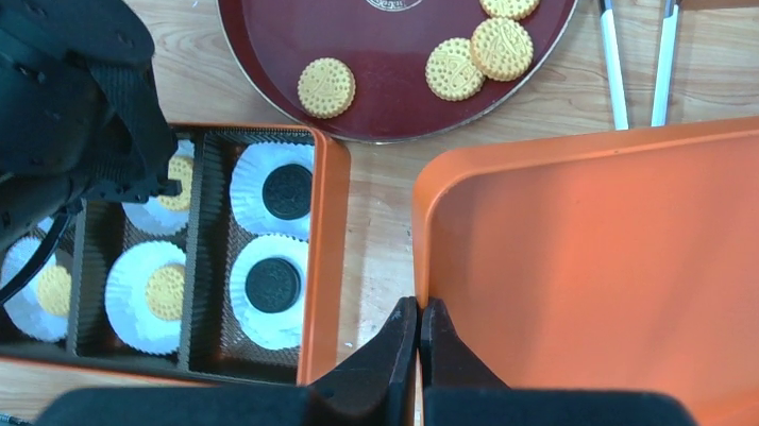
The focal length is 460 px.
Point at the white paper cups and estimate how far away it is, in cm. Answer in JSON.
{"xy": [246, 305], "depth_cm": 38.3}
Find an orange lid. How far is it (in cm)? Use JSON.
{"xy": [655, 263], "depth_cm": 17.5}
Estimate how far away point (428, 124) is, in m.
0.369
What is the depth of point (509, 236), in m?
0.146
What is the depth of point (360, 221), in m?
0.380
